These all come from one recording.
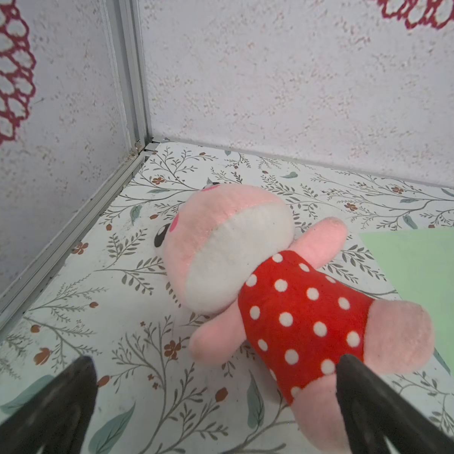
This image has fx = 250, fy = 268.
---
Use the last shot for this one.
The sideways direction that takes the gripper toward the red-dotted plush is right.
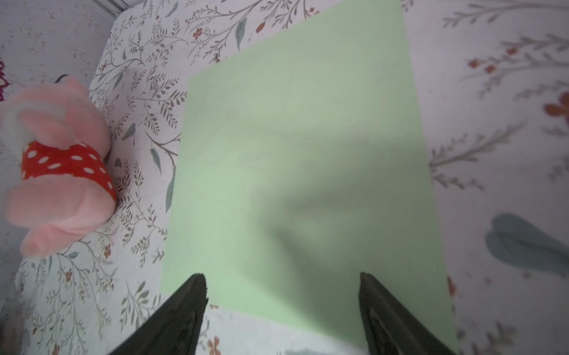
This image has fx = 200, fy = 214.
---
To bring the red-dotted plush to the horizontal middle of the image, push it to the right.
